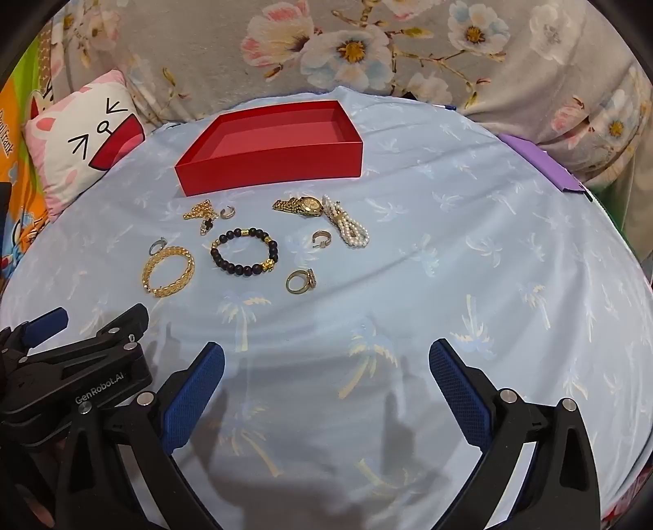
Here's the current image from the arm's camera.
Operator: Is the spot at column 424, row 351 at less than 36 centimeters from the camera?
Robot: Yes.
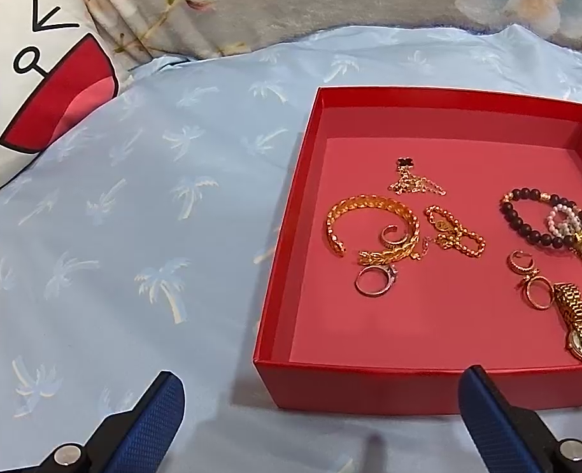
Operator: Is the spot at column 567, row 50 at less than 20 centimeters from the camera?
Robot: No.
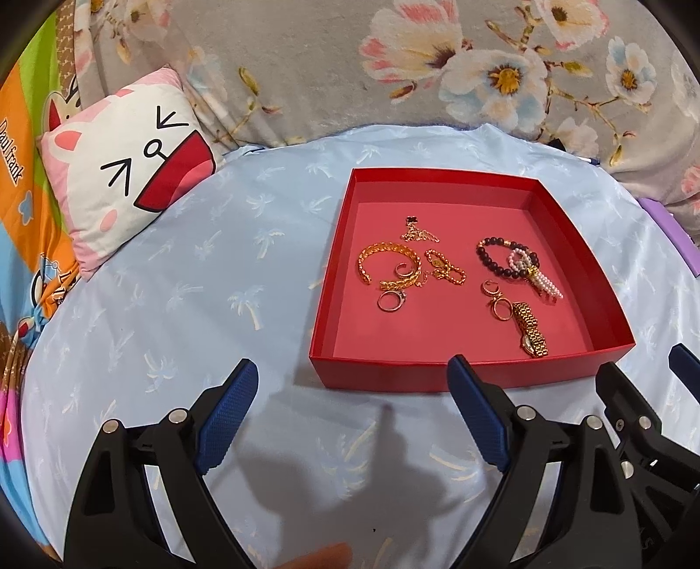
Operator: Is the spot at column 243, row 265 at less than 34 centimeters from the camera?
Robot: Yes.
